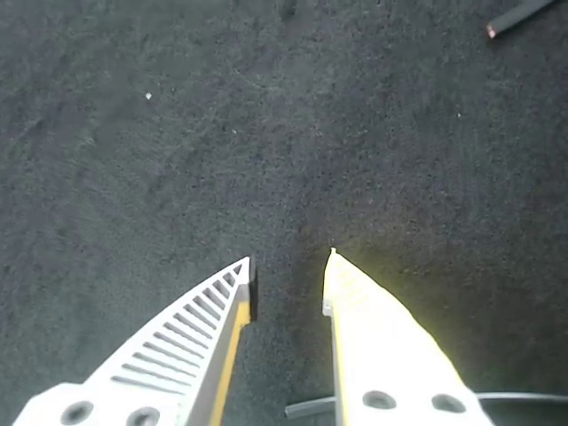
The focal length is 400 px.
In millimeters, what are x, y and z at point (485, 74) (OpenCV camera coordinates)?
(71, -45, 136)

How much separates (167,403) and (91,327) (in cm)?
10.0

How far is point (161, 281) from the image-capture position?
6.07 inches

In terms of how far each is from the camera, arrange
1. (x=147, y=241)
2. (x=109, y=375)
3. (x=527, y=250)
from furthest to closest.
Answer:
(x=147, y=241) > (x=527, y=250) > (x=109, y=375)

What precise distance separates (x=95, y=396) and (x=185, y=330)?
2.5 centimetres

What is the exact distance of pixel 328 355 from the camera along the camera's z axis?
14.0cm

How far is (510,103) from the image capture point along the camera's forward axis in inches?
5.27

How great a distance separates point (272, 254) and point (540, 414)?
99 millimetres

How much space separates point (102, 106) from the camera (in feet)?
0.54

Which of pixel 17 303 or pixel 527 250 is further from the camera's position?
pixel 17 303

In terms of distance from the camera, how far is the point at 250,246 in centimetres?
14.8

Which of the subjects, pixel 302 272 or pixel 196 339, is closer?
pixel 196 339

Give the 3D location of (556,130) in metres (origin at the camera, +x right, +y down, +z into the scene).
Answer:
(0.091, -0.025, 0.131)

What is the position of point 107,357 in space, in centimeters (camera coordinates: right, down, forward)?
(-6.5, 5.8, 15.7)

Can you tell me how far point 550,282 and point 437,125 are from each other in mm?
62

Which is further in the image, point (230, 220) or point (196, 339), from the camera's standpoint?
point (230, 220)

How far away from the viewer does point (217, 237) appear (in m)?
0.15

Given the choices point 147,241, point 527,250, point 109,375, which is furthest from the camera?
point 147,241

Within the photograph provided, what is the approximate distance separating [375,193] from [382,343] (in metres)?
0.07

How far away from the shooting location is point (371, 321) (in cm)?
9.5

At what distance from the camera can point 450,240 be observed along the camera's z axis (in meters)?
0.14

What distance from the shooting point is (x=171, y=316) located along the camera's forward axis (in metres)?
0.10
